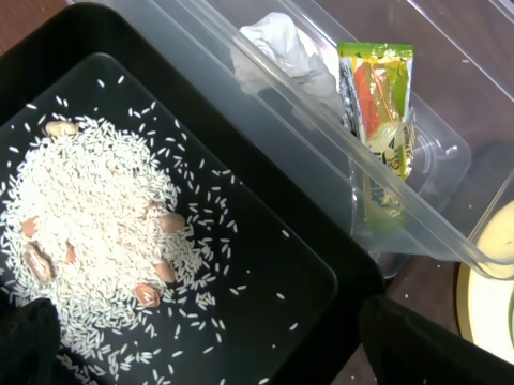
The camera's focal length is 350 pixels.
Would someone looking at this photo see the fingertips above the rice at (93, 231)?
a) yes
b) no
b
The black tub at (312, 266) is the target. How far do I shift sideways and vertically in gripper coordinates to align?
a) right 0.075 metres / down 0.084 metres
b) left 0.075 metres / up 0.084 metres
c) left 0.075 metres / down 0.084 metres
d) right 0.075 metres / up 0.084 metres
a
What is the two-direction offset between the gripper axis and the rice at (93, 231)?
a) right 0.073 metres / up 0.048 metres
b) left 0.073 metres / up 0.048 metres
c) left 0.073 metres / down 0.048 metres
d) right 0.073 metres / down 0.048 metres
c
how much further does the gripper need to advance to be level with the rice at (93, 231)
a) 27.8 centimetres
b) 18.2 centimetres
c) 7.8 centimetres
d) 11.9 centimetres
d
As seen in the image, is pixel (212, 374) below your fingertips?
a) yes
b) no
a
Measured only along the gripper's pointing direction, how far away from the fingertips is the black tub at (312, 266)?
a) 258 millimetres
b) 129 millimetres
b
